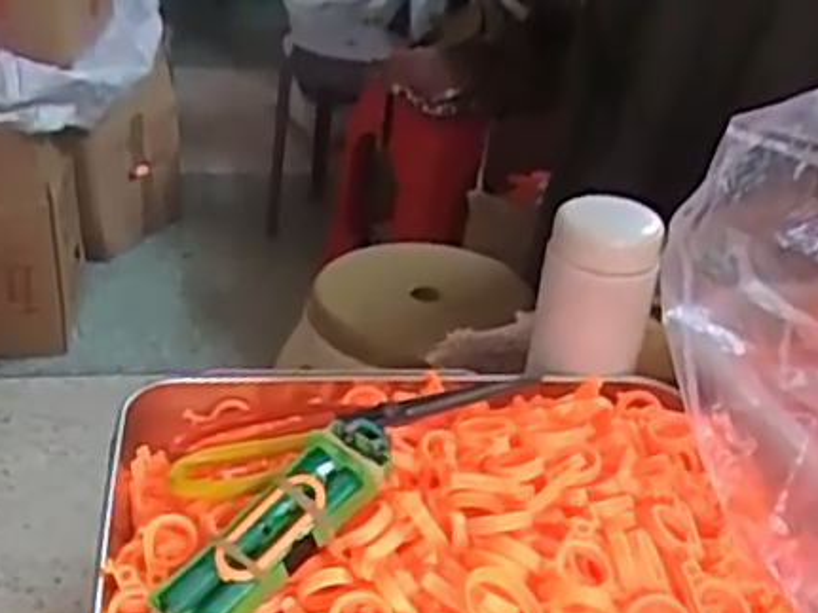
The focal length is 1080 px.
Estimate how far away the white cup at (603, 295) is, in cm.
58.7
